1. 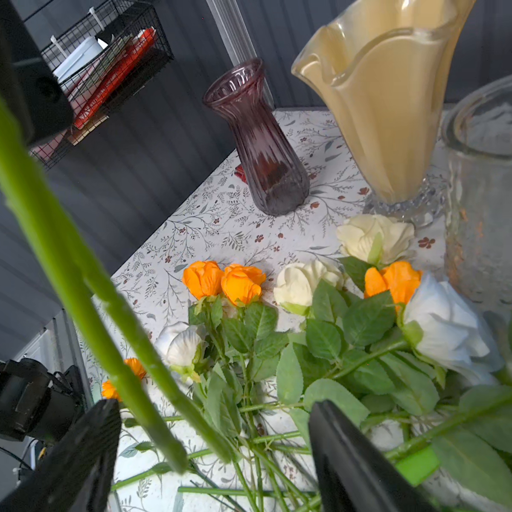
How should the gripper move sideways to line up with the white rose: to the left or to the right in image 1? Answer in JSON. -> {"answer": "right"}
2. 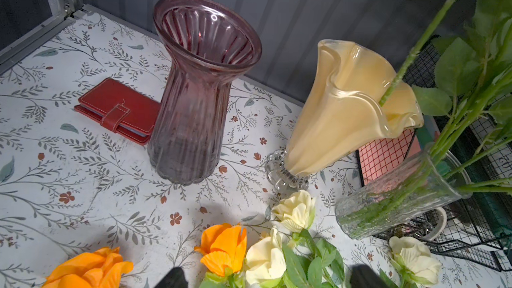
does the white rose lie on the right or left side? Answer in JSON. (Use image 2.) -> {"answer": "right"}
